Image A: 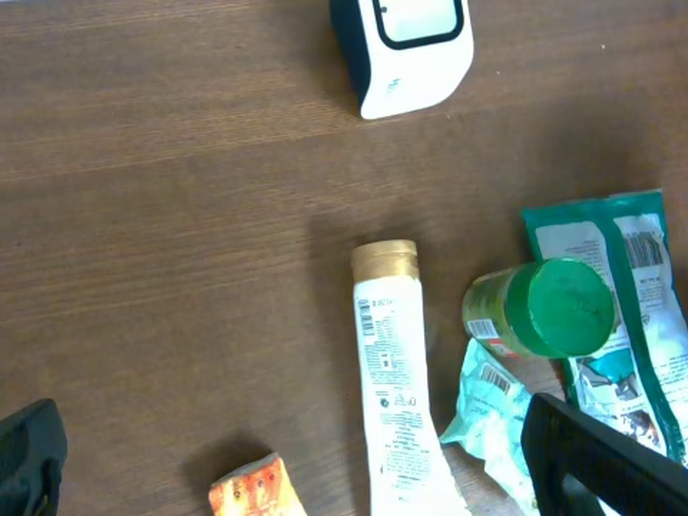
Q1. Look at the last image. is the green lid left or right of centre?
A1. Right

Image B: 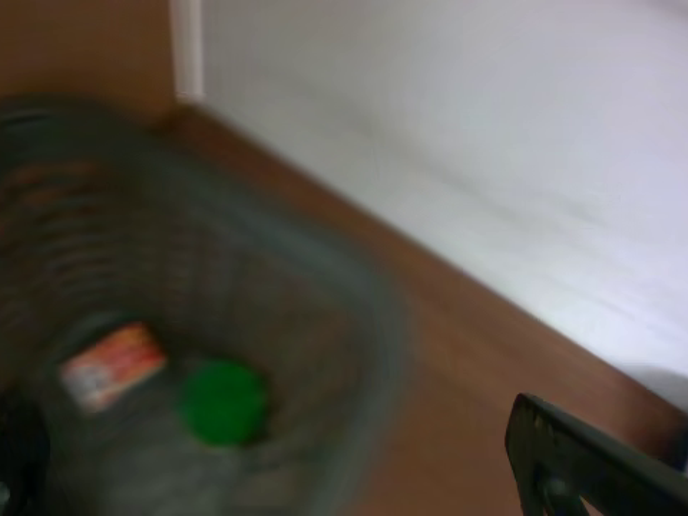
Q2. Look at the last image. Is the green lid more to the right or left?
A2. Left

